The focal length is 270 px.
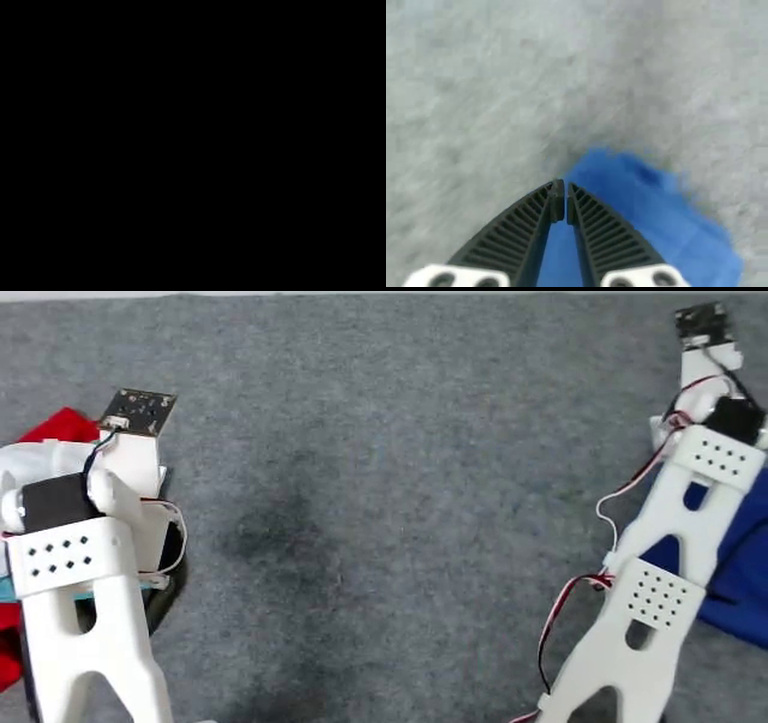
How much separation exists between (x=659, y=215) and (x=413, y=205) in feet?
0.464

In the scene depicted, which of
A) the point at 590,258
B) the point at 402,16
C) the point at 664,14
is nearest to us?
the point at 590,258

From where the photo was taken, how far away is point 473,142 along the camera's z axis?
0.508ft

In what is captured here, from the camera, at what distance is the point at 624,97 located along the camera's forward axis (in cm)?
18.0

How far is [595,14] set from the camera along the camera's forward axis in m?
0.176

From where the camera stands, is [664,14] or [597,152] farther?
[664,14]

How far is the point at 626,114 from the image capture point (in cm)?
18.0

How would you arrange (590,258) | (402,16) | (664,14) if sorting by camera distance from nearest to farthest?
(590,258) → (402,16) → (664,14)

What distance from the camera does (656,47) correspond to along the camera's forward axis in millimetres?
188

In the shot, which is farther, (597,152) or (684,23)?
(684,23)

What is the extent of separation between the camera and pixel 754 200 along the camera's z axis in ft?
0.678

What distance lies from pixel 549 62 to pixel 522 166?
0.218 feet

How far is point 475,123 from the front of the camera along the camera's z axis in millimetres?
155

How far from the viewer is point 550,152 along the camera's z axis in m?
0.167

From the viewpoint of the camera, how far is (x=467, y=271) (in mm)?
73

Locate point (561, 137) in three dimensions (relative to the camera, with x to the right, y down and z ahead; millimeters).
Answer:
(-13, -4, 169)

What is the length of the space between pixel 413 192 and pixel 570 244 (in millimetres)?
90

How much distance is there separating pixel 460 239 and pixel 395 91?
8.8cm

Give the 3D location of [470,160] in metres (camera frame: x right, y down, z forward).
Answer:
(-0.064, 0.009, 0.154)

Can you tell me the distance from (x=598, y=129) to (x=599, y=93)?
0.95 inches

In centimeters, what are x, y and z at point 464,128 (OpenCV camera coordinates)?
(-6.7, -0.9, 15.4)

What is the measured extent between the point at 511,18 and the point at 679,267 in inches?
7.11
